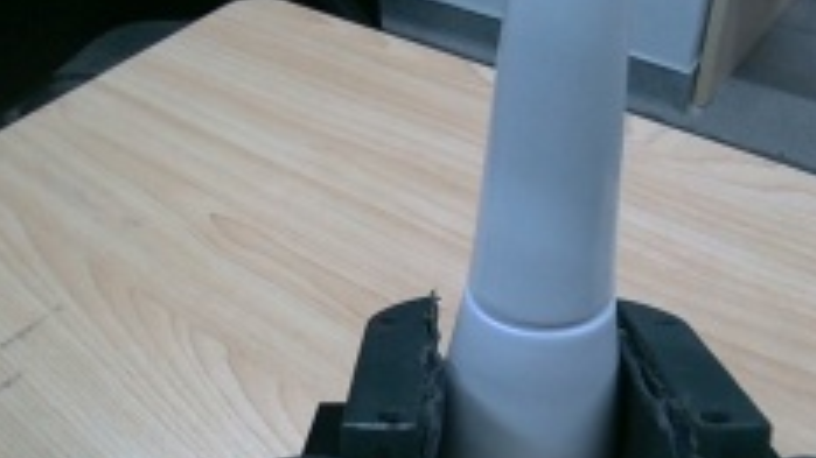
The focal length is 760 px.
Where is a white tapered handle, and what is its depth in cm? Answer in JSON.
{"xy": [551, 159], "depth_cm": 7.7}
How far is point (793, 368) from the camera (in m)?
0.290
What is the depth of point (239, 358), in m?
0.305
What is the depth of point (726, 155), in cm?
37.8
